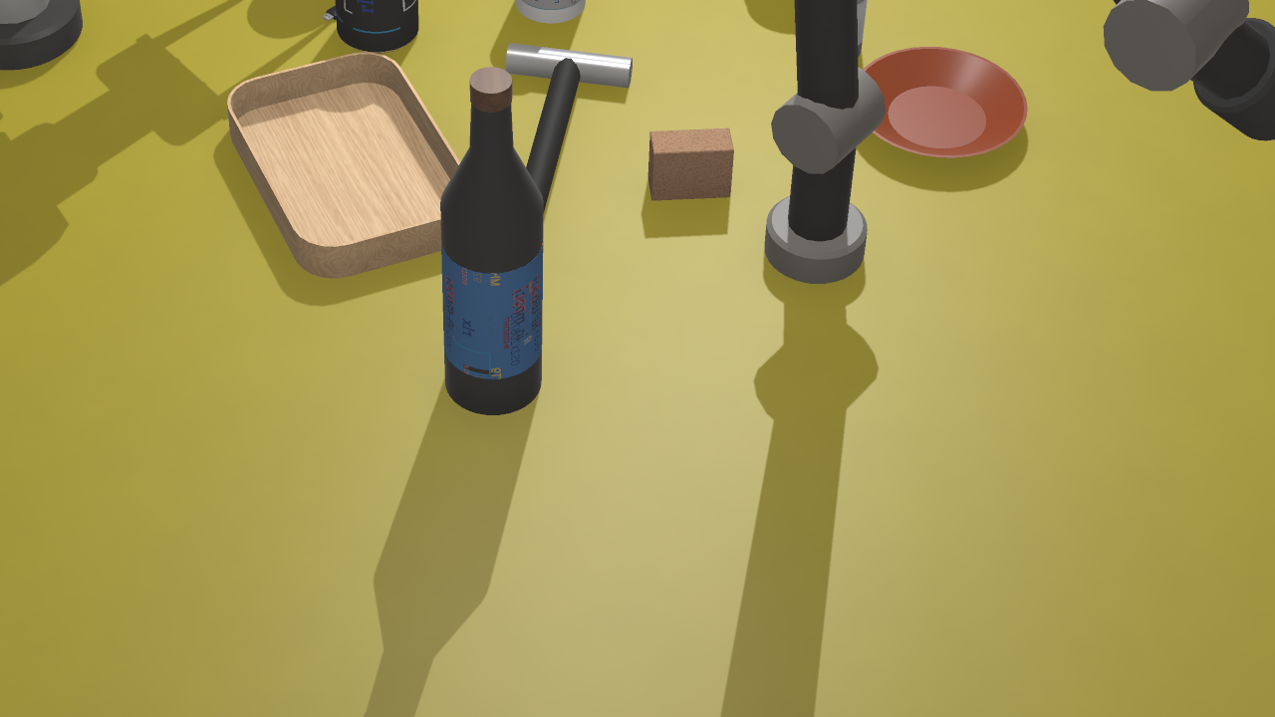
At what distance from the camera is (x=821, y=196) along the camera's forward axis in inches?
82.90

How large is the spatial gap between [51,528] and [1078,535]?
2.510 feet

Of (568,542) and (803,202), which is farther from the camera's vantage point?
(803,202)

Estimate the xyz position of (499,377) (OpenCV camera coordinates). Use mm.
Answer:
(-106, 15, 2007)

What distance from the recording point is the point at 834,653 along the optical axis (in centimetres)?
187.7

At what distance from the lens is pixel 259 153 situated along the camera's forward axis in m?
2.243

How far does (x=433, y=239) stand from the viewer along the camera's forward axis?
2.155 m

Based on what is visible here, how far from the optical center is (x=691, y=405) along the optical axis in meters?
2.050

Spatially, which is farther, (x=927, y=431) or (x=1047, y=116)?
(x=1047, y=116)

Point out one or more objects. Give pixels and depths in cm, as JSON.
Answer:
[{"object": "tray", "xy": [345, 161], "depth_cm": 224.0}, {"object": "bottle", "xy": [492, 262], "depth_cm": 192.2}]

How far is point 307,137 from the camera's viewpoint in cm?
226.1

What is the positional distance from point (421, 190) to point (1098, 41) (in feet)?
2.130

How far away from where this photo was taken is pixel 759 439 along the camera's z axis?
202.6 centimetres

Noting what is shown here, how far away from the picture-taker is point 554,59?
7.598ft

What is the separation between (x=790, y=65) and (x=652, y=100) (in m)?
0.136

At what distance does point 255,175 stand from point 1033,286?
0.657m

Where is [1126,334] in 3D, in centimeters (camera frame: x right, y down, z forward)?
(39.6, -2.0, 212.4)

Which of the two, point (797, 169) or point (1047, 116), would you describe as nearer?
point (797, 169)
